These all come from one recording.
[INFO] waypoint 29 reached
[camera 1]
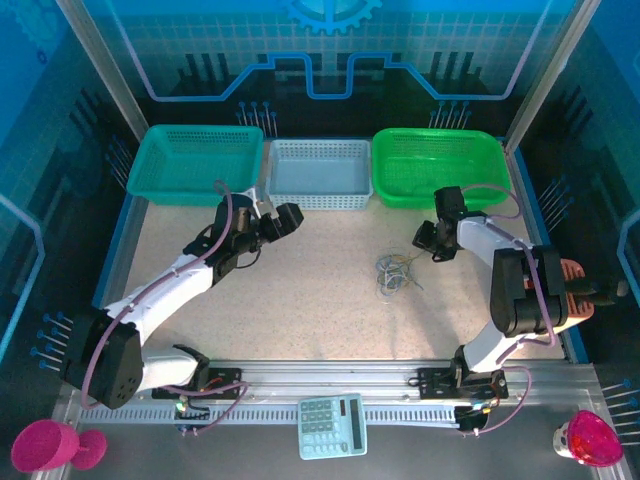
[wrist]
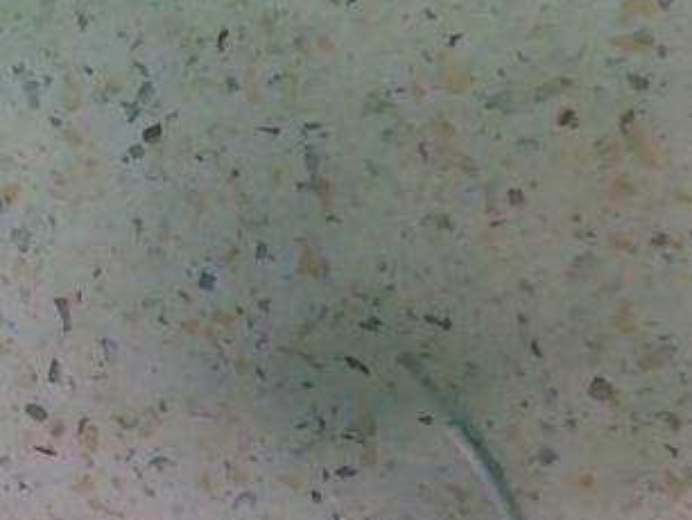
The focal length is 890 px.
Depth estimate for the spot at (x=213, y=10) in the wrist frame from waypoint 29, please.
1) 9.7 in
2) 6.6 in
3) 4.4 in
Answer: 3
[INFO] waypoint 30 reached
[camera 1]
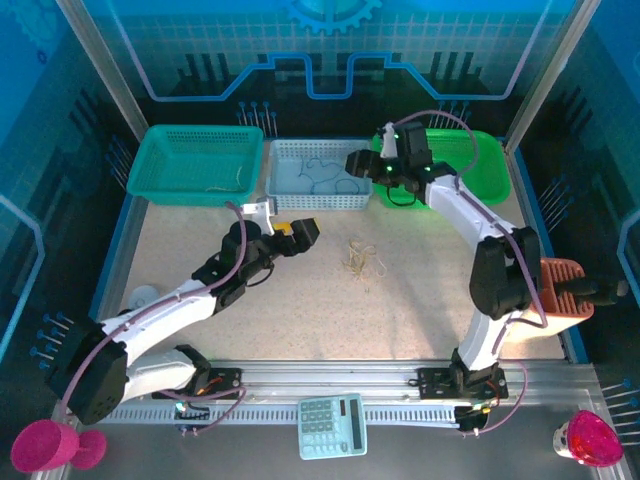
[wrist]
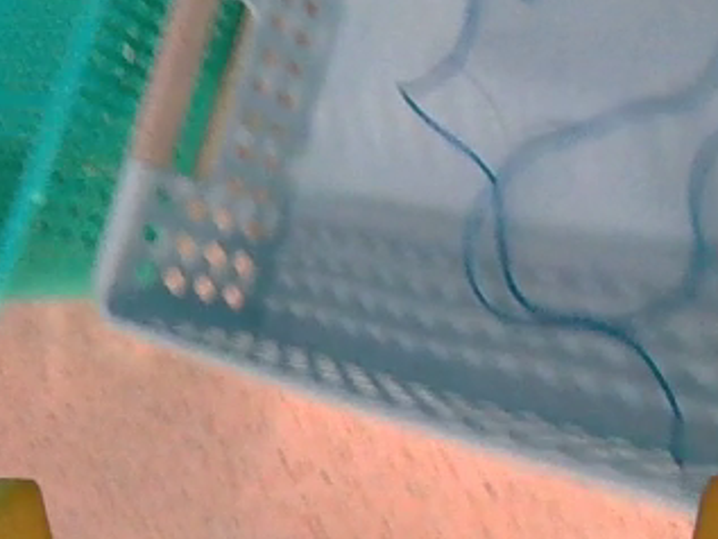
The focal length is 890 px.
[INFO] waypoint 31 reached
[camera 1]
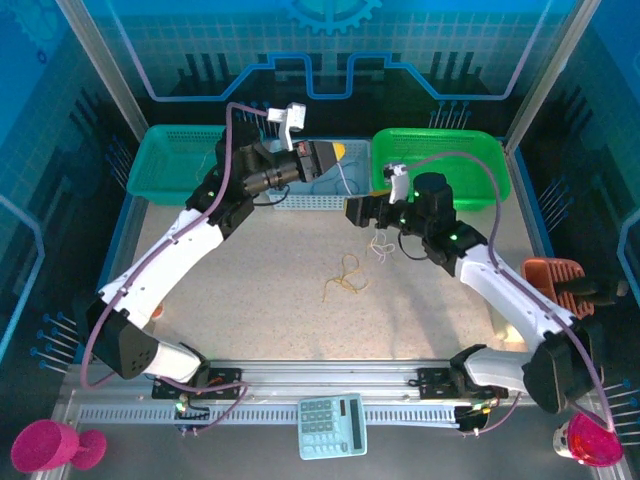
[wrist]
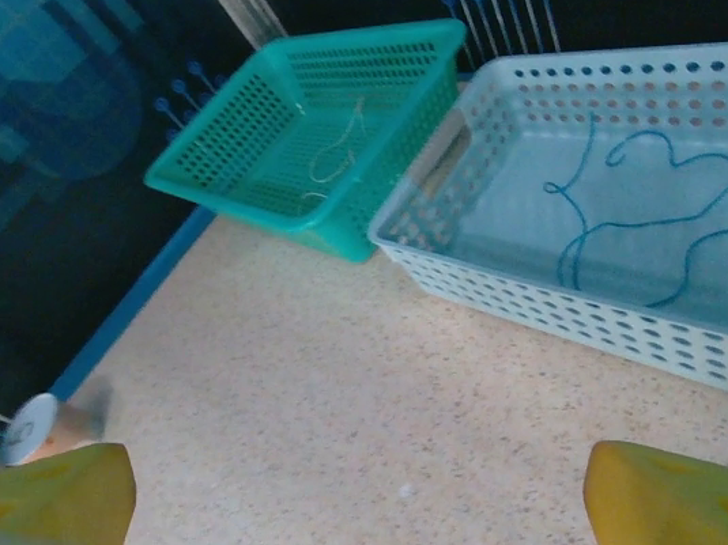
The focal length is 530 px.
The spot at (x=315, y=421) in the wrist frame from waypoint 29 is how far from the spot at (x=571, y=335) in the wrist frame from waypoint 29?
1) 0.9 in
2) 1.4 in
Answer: 2
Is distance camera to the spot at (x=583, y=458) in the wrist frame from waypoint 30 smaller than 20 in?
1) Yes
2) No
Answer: 1
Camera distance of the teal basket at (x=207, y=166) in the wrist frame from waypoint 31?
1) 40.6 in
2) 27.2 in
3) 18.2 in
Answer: 2
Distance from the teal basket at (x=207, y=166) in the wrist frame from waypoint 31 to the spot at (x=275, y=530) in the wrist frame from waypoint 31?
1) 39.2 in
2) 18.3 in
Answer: 2
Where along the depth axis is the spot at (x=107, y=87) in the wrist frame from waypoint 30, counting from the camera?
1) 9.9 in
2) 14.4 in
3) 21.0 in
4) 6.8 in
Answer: 2
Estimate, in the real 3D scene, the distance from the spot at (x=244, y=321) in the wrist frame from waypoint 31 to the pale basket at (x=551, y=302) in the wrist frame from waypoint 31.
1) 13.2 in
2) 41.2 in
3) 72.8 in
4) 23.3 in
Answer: 1
